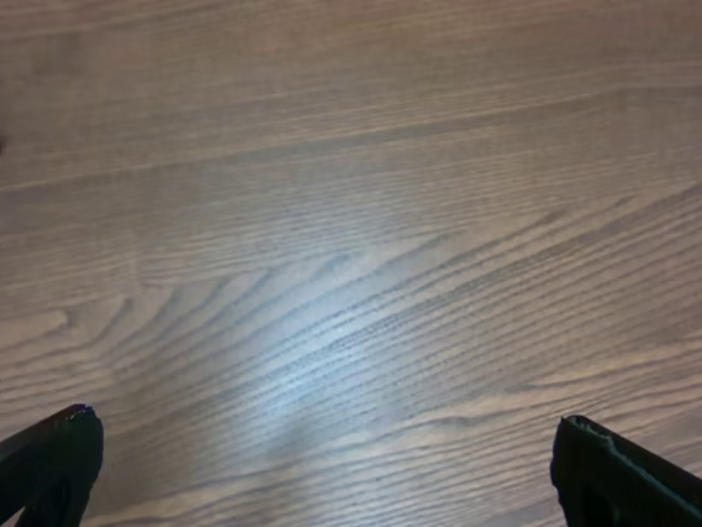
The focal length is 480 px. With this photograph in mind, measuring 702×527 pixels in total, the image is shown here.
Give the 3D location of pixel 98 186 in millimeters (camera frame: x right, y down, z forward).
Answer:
(-172, -52, 316)

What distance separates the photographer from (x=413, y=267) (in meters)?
0.348

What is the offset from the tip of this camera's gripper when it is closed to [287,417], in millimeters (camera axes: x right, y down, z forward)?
(-35, 64, 204)

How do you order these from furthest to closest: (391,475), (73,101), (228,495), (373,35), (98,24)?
(373,35) > (98,24) > (73,101) > (391,475) > (228,495)

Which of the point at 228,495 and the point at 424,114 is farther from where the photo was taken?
the point at 424,114

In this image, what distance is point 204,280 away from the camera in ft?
1.026

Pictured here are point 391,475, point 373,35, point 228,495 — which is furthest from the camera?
point 373,35

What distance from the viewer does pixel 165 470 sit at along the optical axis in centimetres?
27.5

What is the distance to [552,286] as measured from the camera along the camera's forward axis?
0.369m

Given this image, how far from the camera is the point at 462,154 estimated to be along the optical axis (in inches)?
15.25

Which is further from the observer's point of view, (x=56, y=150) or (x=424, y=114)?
(x=424, y=114)

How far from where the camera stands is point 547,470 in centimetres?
32.6

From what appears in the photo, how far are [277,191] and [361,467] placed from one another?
196mm

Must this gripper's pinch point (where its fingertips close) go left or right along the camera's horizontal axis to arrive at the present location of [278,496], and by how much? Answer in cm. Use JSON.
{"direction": "left", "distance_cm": 3.9}

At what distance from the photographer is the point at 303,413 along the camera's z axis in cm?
30.2

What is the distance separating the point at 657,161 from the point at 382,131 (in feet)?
0.827

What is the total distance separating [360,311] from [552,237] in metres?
0.170

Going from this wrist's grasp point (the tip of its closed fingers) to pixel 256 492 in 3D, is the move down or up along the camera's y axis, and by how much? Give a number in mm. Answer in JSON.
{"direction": "down", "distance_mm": 104}

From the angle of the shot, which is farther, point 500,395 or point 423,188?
point 423,188

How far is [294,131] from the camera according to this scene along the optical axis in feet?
1.182

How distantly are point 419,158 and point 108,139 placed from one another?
230 mm

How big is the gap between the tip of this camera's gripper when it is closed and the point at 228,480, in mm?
221

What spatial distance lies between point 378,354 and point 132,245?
18.0cm

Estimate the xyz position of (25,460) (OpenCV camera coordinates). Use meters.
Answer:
(-0.050, 0.030, 0.070)

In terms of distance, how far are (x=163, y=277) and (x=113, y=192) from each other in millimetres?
70

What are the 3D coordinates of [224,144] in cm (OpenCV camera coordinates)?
(-9.3, -8.7, 34.5)

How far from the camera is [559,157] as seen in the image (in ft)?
1.335
